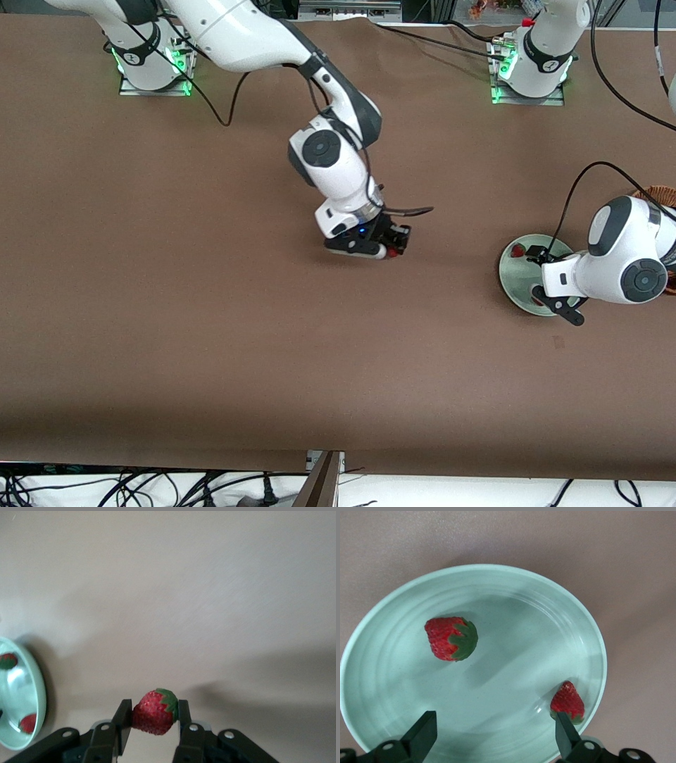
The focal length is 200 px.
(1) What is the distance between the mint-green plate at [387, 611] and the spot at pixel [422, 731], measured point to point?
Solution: about 7.7 centimeters
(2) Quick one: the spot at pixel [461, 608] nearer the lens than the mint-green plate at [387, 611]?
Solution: no
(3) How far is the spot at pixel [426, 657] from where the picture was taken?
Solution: about 15.4 centimeters
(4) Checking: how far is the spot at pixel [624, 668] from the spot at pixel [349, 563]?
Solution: about 24.5 centimeters
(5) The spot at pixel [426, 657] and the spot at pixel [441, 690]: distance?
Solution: about 3.2 centimeters
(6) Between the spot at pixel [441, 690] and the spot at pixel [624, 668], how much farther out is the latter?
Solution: about 4.0 centimeters
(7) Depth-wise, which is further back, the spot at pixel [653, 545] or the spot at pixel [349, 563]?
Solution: the spot at pixel [653, 545]
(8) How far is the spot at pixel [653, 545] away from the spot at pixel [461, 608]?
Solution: about 16.3 centimeters
